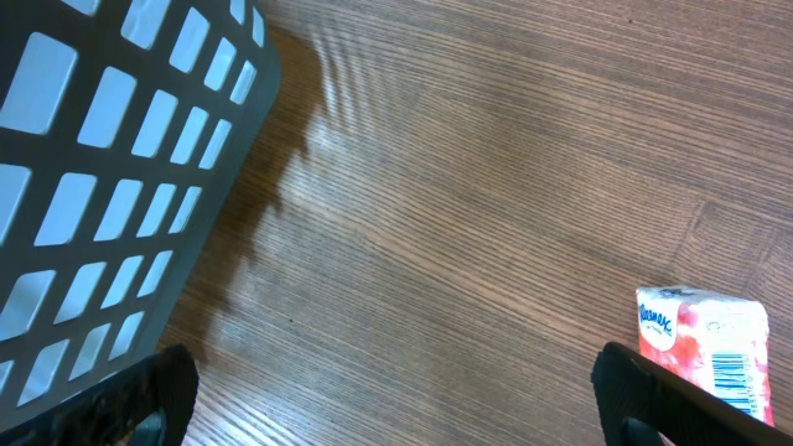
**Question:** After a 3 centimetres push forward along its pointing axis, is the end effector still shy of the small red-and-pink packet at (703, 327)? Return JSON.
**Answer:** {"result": true}

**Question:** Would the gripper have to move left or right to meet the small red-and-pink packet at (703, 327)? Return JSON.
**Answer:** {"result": "right"}

